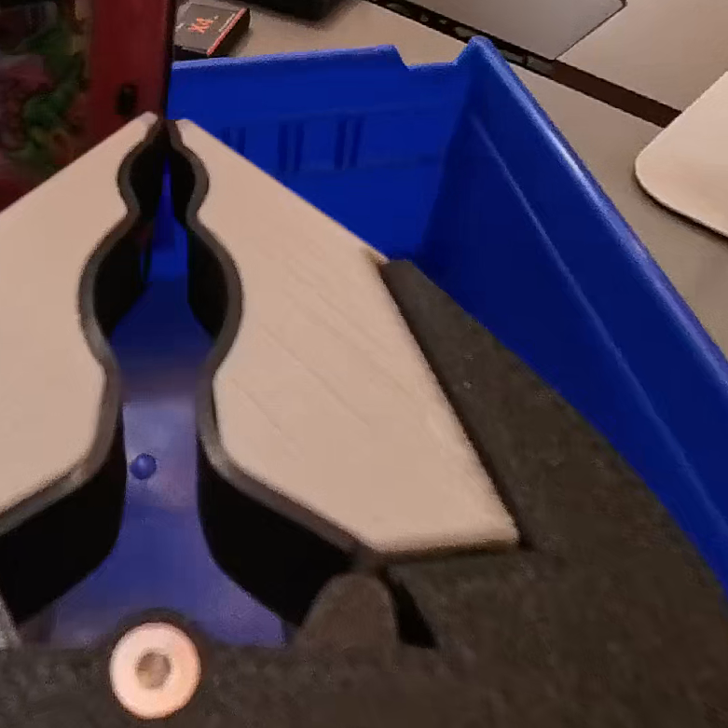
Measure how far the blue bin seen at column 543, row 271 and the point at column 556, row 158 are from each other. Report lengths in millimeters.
37

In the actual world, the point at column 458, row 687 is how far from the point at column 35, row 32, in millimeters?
154

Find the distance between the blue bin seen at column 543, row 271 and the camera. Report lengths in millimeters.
265

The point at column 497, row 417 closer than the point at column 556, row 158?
Yes

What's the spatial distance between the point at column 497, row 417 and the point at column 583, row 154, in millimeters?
356

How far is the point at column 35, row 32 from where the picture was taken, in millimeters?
150

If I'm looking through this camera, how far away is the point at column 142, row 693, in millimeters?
56

